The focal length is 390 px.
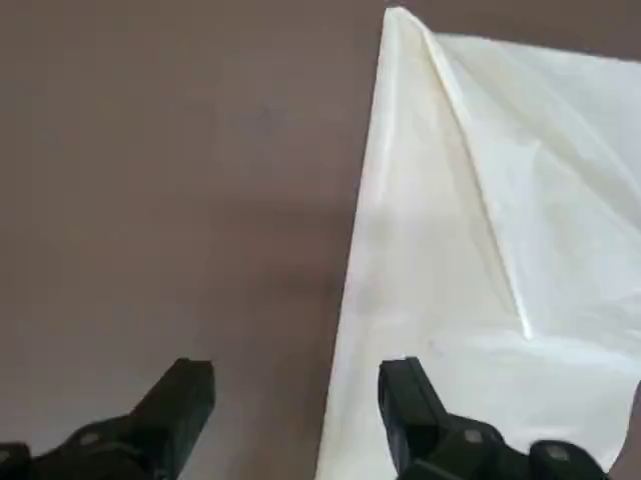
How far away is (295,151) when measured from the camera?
46.6 centimetres

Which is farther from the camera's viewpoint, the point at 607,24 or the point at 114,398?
the point at 114,398

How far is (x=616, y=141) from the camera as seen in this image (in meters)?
0.473

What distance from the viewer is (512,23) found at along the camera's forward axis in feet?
1.441

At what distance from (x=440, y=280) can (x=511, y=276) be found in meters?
0.095

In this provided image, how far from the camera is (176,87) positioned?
0.447 m

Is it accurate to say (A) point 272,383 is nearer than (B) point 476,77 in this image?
No

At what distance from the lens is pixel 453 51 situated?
44.2cm

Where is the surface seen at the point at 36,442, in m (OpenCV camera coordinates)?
(-0.401, 0.278, 0.537)

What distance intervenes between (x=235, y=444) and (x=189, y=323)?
0.196m

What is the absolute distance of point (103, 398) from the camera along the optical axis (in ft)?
1.747

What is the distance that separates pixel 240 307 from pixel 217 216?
4.87 inches

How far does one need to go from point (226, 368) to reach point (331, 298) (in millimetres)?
174

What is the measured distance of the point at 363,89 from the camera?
45.2 cm

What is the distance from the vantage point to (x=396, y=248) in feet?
1.633

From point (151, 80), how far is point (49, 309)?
323 millimetres

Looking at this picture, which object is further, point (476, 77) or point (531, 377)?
point (531, 377)

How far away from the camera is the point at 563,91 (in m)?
0.457

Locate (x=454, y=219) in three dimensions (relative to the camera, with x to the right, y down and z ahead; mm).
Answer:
(165, -31, 490)

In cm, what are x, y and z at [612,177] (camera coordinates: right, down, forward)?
(36.4, -8.4, 48.3)

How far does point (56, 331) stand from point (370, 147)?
473 millimetres
